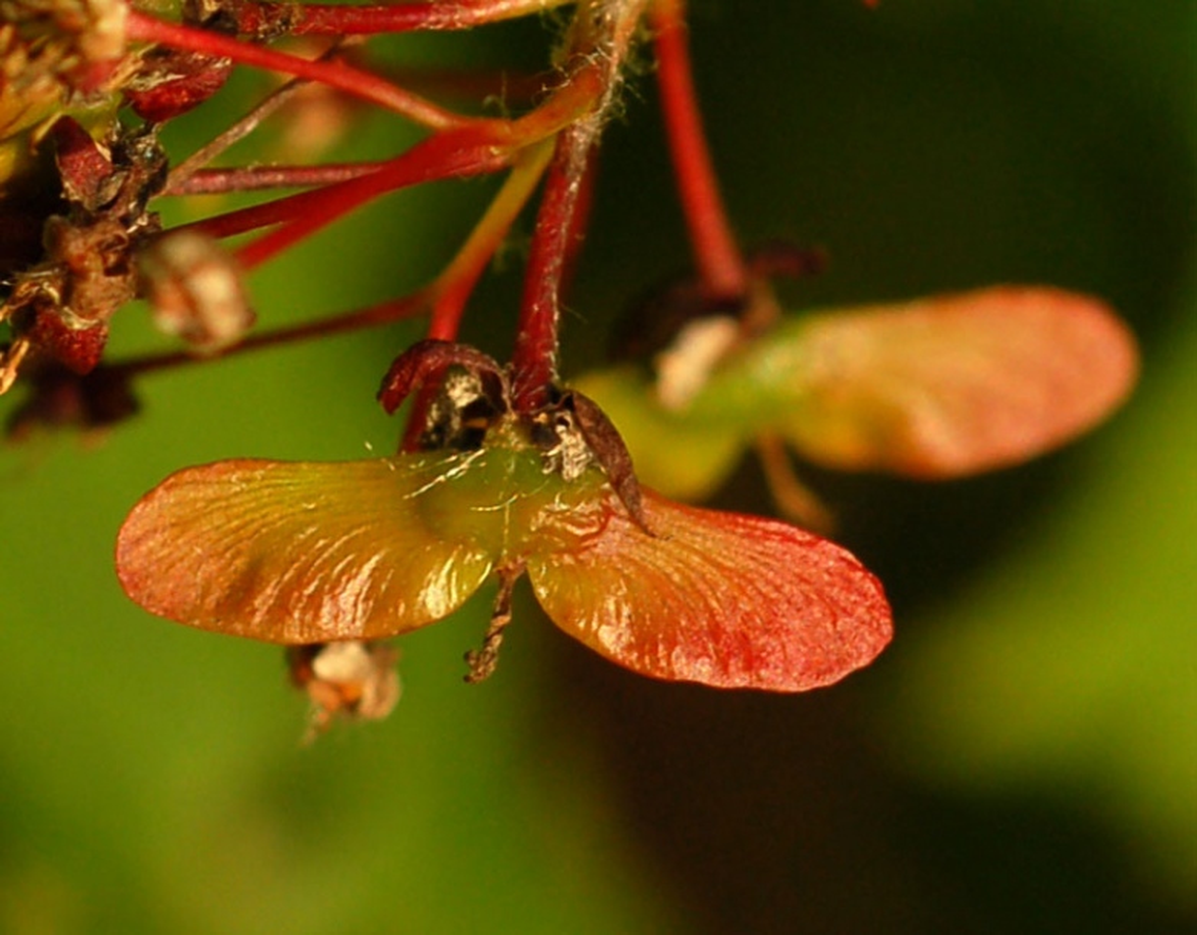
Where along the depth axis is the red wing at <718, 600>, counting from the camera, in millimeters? 79 millimeters
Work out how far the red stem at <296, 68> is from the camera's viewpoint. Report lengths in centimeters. 7.8 centimeters
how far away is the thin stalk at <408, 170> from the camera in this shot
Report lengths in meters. 0.081 meters
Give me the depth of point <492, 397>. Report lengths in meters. 0.082 meters
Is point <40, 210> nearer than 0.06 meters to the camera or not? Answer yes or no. no
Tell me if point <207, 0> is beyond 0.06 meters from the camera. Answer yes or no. yes
